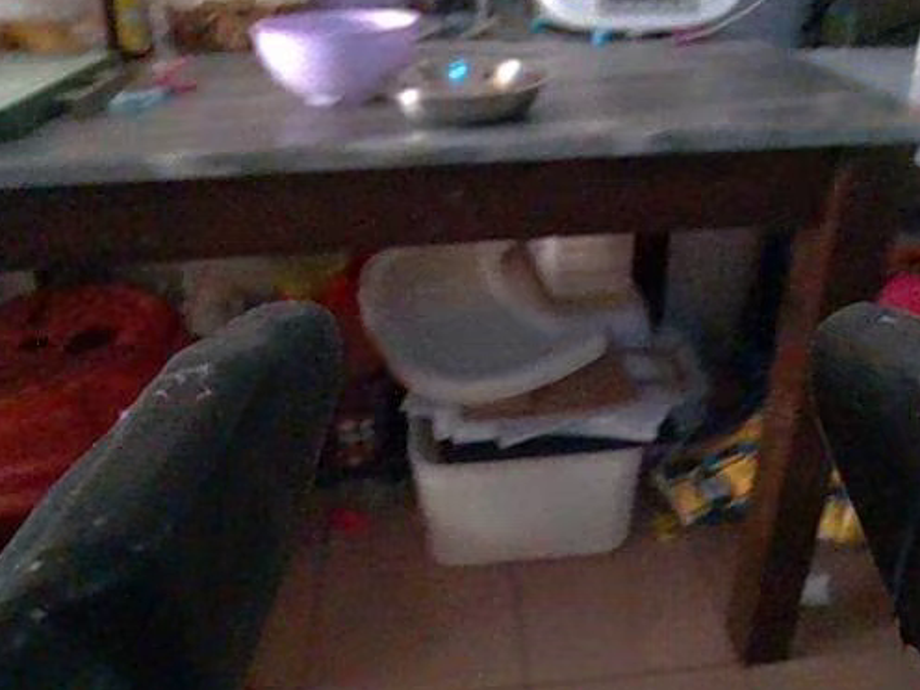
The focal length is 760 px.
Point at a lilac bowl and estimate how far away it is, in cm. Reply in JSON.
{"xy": [334, 58], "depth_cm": 60.3}
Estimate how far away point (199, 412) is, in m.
0.069
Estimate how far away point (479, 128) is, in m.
0.577
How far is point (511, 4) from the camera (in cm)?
103.0
